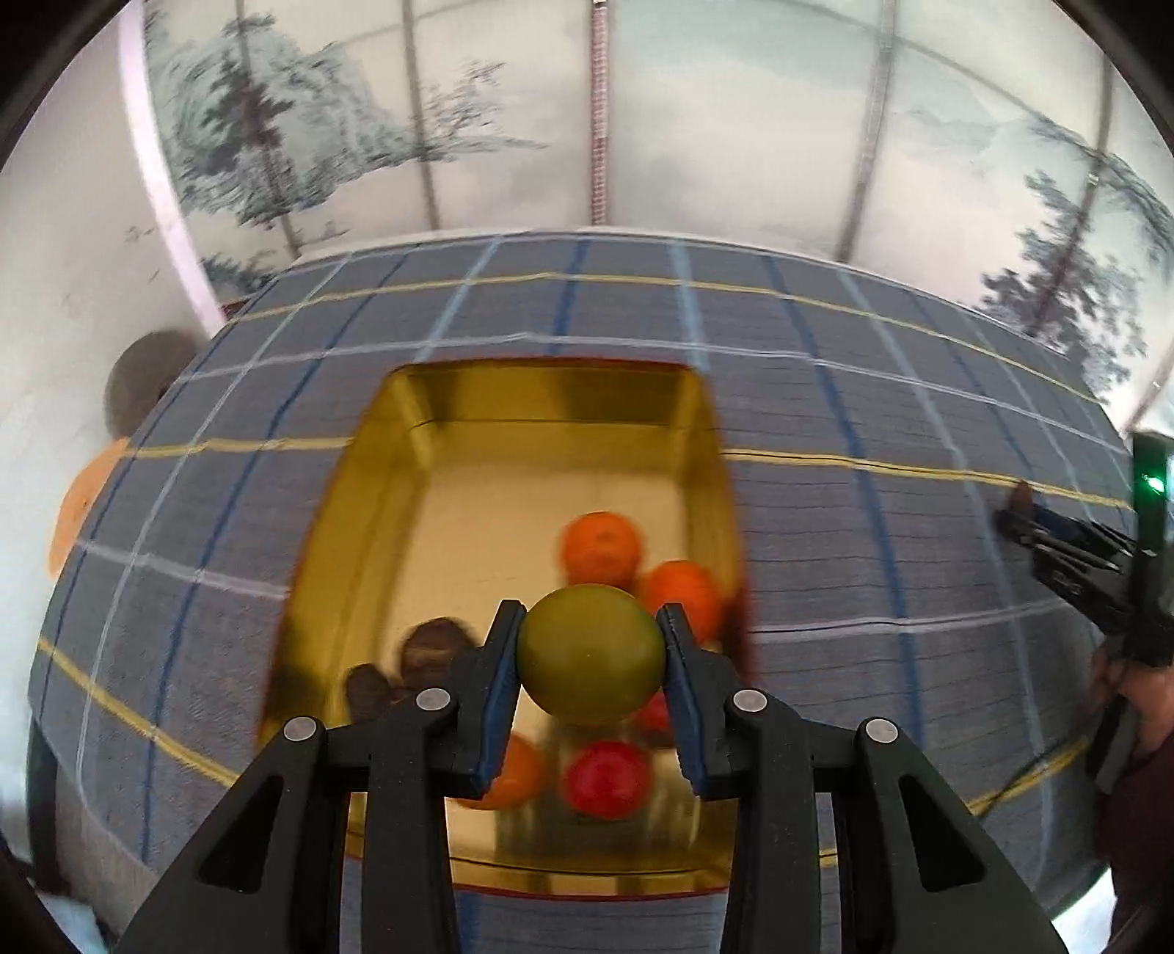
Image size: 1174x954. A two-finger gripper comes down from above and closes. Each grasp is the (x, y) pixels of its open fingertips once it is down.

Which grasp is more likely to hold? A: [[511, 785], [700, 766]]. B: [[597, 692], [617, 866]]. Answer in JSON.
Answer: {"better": "B", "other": "blocked"}

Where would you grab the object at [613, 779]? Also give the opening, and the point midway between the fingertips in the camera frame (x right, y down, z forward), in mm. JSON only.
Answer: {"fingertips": [[604, 720], [609, 840]], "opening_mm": 50, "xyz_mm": [7, 109, 149]}

